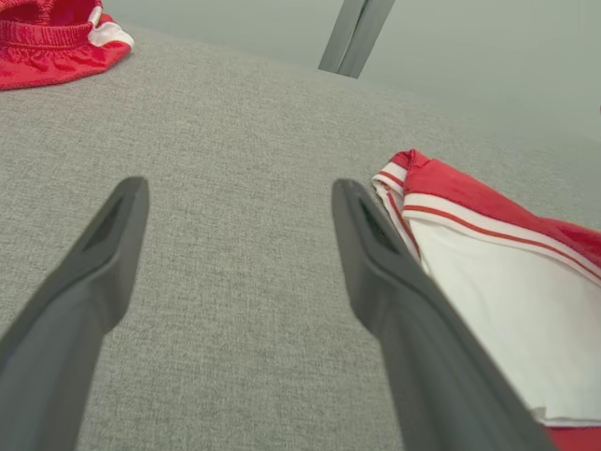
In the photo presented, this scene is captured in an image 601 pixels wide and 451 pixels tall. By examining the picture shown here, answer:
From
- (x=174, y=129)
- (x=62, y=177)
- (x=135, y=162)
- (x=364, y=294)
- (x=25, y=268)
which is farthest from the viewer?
(x=174, y=129)

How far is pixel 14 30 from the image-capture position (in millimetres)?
277

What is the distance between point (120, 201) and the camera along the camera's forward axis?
0.297ft

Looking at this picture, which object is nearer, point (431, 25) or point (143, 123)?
point (143, 123)

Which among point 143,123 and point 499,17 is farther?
point 499,17

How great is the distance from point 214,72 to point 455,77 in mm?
567

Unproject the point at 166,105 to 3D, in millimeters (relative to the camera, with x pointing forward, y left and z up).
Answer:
(309, 95, 86)

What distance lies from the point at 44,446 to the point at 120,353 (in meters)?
0.134

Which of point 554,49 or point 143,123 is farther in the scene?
point 554,49

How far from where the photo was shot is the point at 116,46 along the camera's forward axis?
1.086 ft

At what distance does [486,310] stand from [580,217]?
0.185 meters

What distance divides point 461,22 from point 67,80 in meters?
0.659

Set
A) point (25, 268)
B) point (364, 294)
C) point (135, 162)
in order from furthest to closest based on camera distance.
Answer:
point (135, 162), point (25, 268), point (364, 294)

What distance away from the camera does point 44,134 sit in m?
0.248

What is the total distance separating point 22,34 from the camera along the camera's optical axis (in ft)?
0.920

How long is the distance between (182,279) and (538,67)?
2.660ft

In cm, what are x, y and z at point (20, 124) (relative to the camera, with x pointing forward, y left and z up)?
(24.7, 16.8, 6.0)

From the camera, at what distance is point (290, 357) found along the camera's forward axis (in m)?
0.212

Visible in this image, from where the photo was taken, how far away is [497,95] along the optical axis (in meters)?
0.845

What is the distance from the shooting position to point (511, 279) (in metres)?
0.269

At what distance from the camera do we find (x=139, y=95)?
307mm

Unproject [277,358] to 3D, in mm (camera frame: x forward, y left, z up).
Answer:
(210, 11, -58)

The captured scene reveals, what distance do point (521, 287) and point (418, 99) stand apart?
0.881 ft
